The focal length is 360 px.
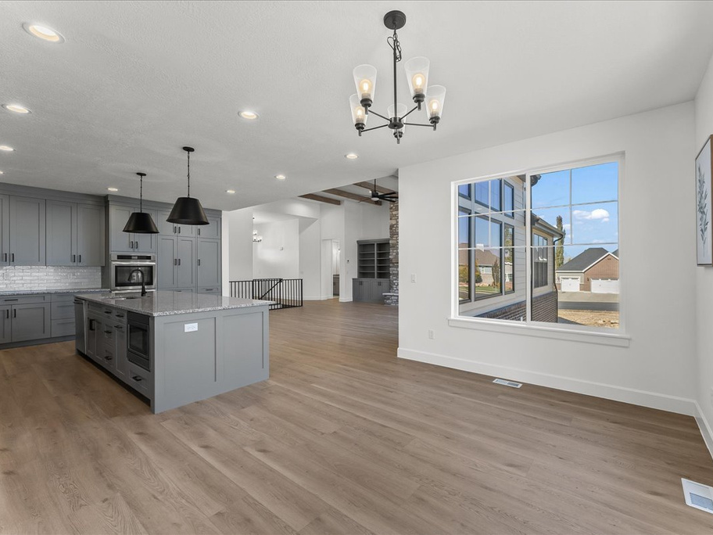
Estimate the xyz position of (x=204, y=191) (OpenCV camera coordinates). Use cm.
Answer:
(-260, -131, 633)

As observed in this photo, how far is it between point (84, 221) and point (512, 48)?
23.8ft

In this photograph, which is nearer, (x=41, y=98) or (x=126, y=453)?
(x=126, y=453)

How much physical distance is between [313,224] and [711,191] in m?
11.7

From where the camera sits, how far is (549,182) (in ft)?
11.9

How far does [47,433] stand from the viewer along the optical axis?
2.75m

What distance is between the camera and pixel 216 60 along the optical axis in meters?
2.35

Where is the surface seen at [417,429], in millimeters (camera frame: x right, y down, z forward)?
(468, 1215, 2691)

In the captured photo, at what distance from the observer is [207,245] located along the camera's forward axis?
26.2ft

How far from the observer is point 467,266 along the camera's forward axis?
450 centimetres

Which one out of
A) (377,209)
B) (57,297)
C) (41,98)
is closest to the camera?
(41,98)

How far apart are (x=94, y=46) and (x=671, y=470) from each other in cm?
425

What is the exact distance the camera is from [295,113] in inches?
123

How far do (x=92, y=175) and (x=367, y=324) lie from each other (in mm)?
5239

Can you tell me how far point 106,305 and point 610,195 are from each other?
17.3ft

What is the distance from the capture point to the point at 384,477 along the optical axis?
2.09 metres

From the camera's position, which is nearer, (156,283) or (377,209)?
(156,283)

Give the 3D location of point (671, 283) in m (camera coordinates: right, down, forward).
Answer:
(2.62, 0.13, 2.86)

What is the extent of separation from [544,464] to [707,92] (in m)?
2.67

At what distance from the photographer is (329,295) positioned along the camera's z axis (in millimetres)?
13417

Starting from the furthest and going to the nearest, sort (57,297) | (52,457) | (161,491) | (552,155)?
(57,297) → (552,155) → (52,457) → (161,491)

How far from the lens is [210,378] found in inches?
137

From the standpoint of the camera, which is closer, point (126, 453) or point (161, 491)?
point (161, 491)
